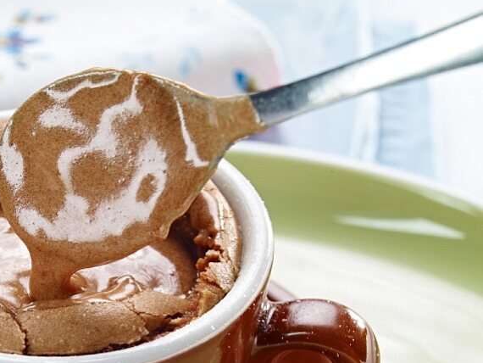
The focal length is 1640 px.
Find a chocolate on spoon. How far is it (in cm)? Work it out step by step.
Pixel: (108, 166)
Opposite edges: (12, 226), (244, 95)
Apparent size = √((244 − 12)² + (226 − 95)²) = 266 px
Actual size ≈ 4.1 cm
Depth = focal length × actual size ÷ apparent size = 1640 × 4.1 ÷ 266 = 25.3 cm
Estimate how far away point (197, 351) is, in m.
0.24
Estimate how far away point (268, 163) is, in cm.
36.2
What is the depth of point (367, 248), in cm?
34.7
